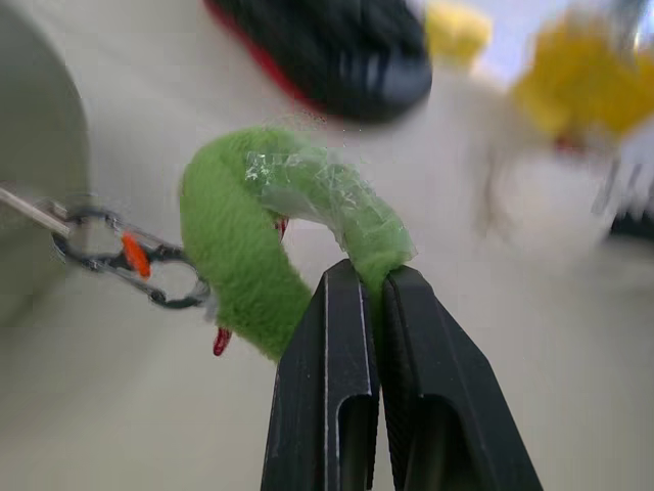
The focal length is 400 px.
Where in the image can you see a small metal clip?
(127,261)

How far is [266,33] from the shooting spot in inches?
13.08

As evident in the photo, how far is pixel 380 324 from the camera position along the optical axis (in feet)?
0.260

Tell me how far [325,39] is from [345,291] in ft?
1.033

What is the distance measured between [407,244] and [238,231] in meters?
0.040

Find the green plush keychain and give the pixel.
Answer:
(245, 247)

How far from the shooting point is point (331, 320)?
2.69 inches

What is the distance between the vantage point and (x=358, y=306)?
0.236ft

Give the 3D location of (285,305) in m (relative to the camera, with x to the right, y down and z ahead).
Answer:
(-0.008, 0.014, 0.093)

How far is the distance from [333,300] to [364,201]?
37mm

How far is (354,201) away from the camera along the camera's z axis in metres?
0.103

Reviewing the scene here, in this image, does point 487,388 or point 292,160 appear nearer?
point 487,388

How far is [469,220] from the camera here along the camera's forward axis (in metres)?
0.369

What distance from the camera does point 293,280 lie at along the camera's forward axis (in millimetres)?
96

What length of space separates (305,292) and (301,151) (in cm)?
4.1

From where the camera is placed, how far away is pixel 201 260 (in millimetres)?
97

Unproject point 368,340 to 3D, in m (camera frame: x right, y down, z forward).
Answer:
(0.007, 0.015, 0.065)

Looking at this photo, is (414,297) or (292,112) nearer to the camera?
(414,297)

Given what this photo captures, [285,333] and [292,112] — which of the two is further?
[292,112]
